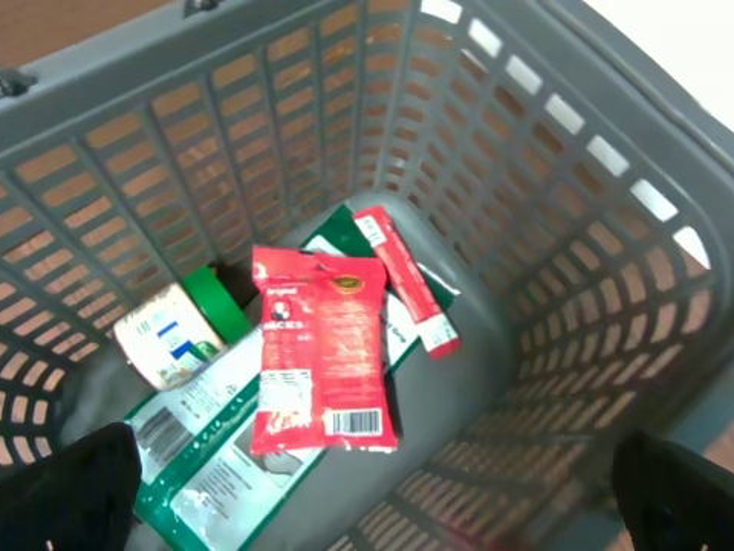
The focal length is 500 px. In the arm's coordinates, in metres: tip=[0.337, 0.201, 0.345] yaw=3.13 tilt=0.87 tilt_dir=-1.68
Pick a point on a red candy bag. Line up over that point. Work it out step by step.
Red candy bag: pixel (323, 407)
Where the gripper would land: (319, 478)
Gap right in the picture ~ -0.001 m
Gap up in the picture ~ 0.049 m
Picture right, in the arm's axes = (cos(yaw), sin(yaw)) = (cos(3.13), sin(3.13)) = (-1.000, 0.012)
Picture up, in the arm's axes = (-sin(yaw), cos(yaw)) = (-0.012, -1.000)
Move = gap right * picture right + gap up * picture up = -0.001 * (-1.000, 0.012) + 0.049 * (-0.012, -1.000) = (0.000, -0.049) m
Target = tip + move = (0.337, 0.201) + (0.000, -0.049) = (0.337, 0.152) m
Length of the move = sqrt(0.000**2 + (-0.049)**2) = 0.049 m
Already lined up (within 0.02 m)? 0.049 >= 0.02, so no
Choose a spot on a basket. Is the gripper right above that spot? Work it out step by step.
Basket: pixel (95, 170)
Where the gripper would land: (319, 478)
Gap right in the picture ~ -0.133 m
Gap up in the picture ~ 0.147 m
Picture right, in the arm's axes = (cos(yaw), sin(yaw)) = (cos(3.13), sin(3.13)) = (-1.000, 0.012)
Picture up, in the arm's axes = (-sin(yaw), cos(yaw)) = (-0.012, -1.000)
Move = gap right * picture right + gap up * picture up = -0.133 * (-1.000, 0.012) + 0.147 * (-0.012, -1.000) = (0.131, -0.149) m
Target = tip + move = (0.337, 0.201) + (0.131, -0.149) = (0.468, 0.052) m
Length of the move = sqrt(0.131**2 + (-0.149)**2) = 0.198 m
Lined up (within 0.02 m)? 0.198 >= 0.02, so no
